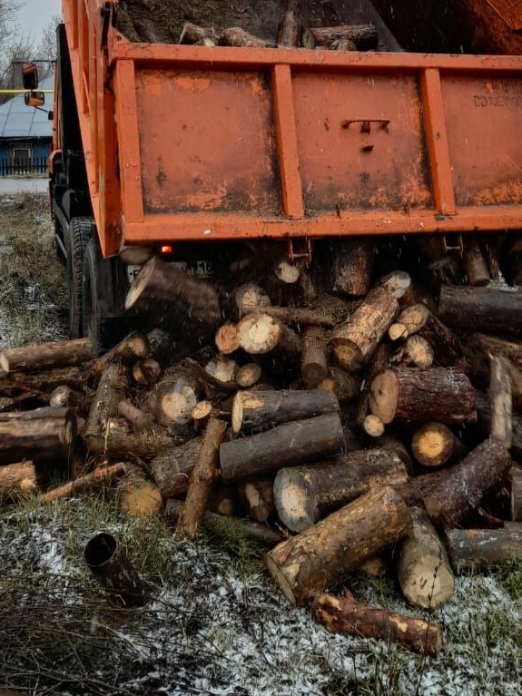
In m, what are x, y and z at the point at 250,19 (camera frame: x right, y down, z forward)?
(-0.09, -2.50, 5.69)

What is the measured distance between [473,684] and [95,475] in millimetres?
1796

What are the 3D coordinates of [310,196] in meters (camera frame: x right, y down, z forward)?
(0.23, -0.71, 3.59)

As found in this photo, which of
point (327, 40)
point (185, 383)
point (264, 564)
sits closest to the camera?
point (264, 564)

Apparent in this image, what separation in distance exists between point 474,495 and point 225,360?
1.27m

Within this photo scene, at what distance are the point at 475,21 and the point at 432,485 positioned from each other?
290 centimetres

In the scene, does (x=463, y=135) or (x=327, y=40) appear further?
(x=327, y=40)

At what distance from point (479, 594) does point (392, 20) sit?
4.18m

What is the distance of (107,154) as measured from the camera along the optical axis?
3.67m

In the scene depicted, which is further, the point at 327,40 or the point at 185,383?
the point at 327,40

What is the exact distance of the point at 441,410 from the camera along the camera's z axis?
3414 mm

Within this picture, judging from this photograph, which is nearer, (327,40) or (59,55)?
(327,40)

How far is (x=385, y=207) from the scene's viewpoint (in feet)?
12.0

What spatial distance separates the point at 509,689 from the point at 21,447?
2301 millimetres

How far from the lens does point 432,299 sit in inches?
154

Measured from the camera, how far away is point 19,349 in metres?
4.28

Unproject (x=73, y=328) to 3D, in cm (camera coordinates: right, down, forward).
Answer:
(-129, -14, 541)

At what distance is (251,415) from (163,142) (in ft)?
4.16

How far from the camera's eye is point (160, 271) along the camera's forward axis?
362cm

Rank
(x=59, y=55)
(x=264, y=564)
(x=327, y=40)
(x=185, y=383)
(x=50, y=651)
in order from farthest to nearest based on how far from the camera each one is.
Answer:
(x=59, y=55) > (x=327, y=40) > (x=185, y=383) > (x=264, y=564) > (x=50, y=651)

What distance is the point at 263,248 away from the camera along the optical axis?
3.70 m

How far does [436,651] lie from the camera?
2.65m

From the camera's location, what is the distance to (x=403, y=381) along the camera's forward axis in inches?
133
